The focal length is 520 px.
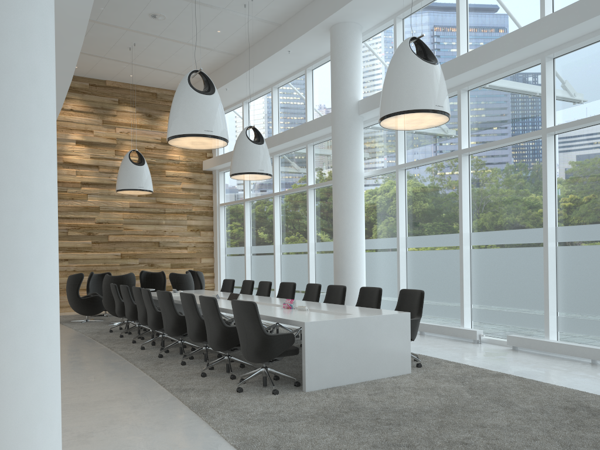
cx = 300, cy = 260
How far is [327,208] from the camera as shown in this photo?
12427 mm

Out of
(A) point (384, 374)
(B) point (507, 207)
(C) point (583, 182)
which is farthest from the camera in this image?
(B) point (507, 207)

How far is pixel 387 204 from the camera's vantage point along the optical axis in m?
10.7

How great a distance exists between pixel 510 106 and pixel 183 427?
6.81 m

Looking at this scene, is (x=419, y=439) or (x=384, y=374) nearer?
(x=419, y=439)

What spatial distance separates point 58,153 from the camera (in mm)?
14528

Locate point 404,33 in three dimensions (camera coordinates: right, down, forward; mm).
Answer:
(2035, -4447, 10166)

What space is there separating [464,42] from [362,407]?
6805 millimetres

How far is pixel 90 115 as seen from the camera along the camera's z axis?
14953 millimetres

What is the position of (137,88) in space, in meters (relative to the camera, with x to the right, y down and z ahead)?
(-4.86, -5.19, 15.60)

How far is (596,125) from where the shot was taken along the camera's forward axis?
6.90m

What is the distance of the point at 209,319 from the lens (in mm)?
6166

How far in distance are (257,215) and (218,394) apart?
10.2 meters

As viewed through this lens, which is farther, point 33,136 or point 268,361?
point 268,361

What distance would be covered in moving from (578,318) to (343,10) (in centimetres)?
694

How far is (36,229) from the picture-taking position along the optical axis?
2.80 metres

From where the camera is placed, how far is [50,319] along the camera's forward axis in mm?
2890

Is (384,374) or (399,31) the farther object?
(399,31)

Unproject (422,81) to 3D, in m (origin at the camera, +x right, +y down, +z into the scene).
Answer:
(1.43, -2.10, 6.10)

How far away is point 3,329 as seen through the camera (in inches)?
105

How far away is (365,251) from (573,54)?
17.7ft

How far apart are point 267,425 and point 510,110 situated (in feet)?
20.9

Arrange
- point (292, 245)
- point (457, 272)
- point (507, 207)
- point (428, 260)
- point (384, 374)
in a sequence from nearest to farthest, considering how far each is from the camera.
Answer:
point (384, 374)
point (507, 207)
point (457, 272)
point (428, 260)
point (292, 245)
